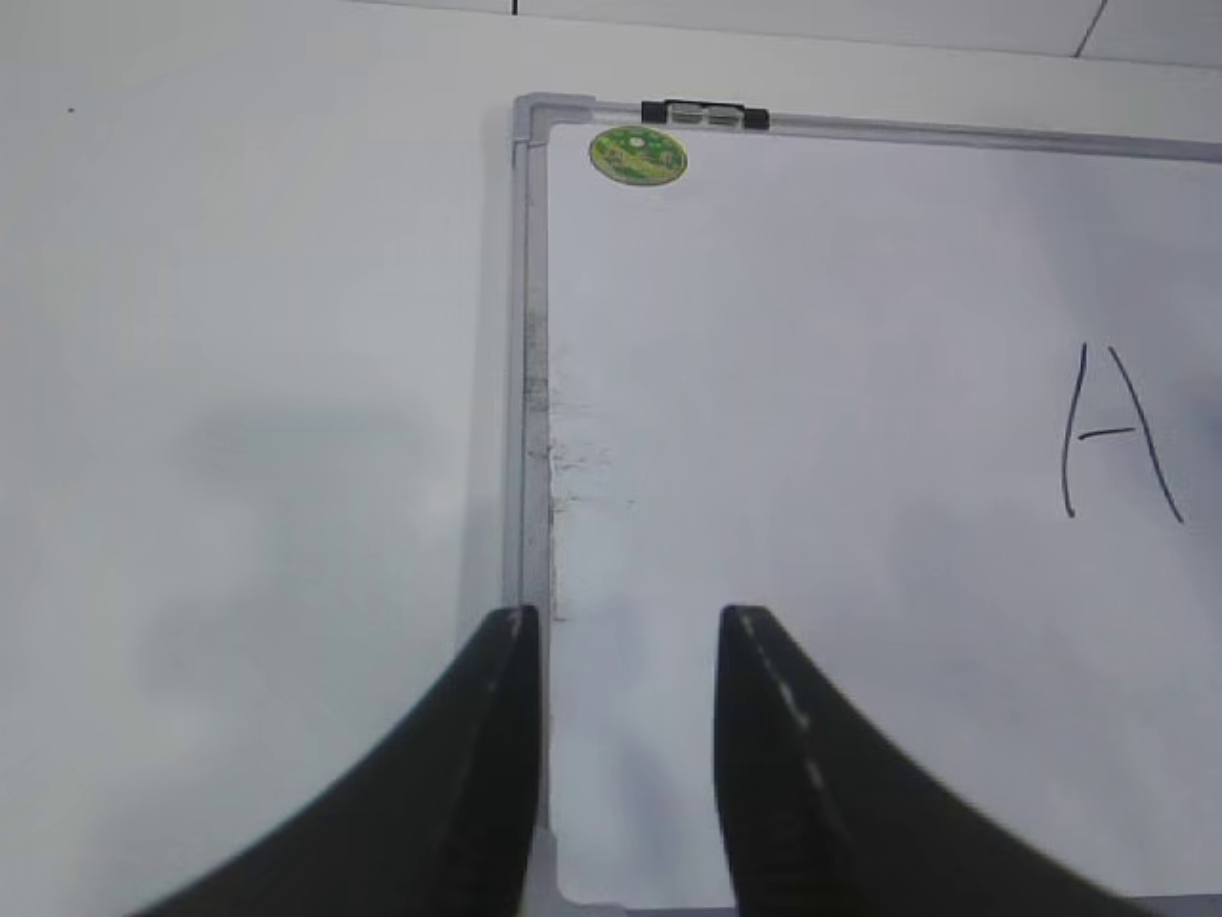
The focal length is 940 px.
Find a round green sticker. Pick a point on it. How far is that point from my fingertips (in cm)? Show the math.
Where the fingertips would meet: at (632, 704), depth ~ 12.0 cm
Round green sticker: at (631, 153), depth ~ 49.0 cm
Forward = object depth - fingertip depth = 49.0 - 12.0 = 37.0 cm
Right of the fingertips ~ 0.7 cm
Down from the fingertips ~ -17.8 cm
Straight-line distance = sqrt(forward**2 + right**2 + down**2) = sqrt(37.0**2 + 0.7**2 + (-17.8)**2) = 41.1 cm
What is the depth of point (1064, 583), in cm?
35.7
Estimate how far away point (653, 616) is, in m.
0.326
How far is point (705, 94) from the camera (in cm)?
53.7
